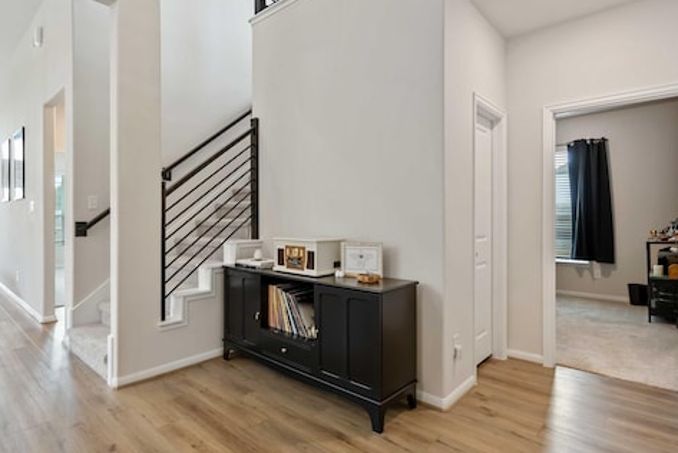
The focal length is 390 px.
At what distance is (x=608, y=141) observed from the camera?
225 inches

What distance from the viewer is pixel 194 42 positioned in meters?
4.25

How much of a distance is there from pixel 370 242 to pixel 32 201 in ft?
13.3

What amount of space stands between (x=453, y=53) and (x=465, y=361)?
6.36ft

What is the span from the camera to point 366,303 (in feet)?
7.17

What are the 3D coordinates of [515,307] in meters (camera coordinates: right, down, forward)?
(1.39, 0.65, 3.30)

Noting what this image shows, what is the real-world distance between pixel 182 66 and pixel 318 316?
10.7ft

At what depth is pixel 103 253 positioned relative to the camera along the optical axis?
141 inches

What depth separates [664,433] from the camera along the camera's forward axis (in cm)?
223

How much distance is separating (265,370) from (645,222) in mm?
5317

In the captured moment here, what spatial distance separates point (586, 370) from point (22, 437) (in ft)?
12.0

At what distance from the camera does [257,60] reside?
136 inches

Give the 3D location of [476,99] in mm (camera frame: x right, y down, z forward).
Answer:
(913, -856, 2769)

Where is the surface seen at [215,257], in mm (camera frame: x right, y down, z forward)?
(-1236, 307, 3804)

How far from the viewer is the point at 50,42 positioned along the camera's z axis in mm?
3853

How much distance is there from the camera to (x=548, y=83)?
313 cm

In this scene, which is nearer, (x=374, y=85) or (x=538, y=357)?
(x=374, y=85)

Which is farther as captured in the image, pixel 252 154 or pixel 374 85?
pixel 252 154

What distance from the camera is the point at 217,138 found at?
440cm

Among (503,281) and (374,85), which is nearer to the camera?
(374,85)

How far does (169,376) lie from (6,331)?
7.39 feet
